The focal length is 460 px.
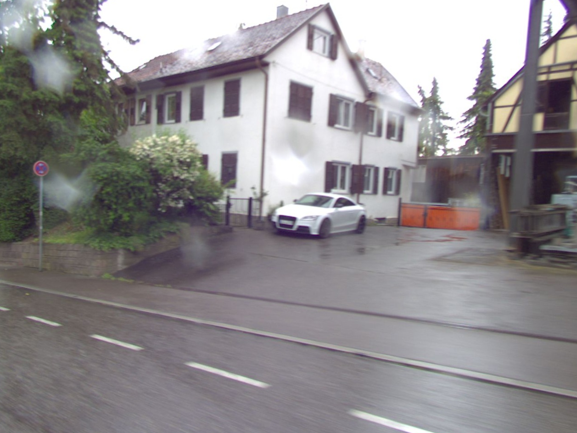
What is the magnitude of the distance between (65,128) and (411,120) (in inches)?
671

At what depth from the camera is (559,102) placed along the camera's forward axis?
2424cm

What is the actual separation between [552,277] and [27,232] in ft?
48.8

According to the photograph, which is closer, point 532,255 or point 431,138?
point 532,255

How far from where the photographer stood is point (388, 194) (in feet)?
75.3

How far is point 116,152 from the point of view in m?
11.4

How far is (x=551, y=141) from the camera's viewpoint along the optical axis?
1984cm

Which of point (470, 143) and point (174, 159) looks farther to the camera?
point (470, 143)

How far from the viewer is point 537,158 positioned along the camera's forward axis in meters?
28.2

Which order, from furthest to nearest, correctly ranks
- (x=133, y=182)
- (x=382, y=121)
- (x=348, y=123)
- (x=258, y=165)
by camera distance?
(x=382, y=121) → (x=348, y=123) → (x=258, y=165) → (x=133, y=182)

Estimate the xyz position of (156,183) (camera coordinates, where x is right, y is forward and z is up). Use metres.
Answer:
(-3.81, 12.89, 0.92)

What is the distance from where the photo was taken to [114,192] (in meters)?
11.0

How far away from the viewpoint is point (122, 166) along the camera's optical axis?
11114mm

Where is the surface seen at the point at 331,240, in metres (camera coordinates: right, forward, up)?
(1.26, 13.91, -0.70)

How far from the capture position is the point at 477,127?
112 feet

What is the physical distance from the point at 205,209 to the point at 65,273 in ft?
14.4

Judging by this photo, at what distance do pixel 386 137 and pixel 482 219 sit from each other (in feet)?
18.4

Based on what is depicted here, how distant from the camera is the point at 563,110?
2407 centimetres

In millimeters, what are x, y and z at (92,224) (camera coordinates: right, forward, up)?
(-5054, 11410, -210)

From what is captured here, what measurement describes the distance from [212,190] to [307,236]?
326cm

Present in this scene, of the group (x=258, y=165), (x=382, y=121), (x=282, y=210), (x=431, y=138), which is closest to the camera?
(x=282, y=210)

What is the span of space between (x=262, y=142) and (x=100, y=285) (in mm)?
7251

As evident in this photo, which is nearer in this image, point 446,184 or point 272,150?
point 272,150
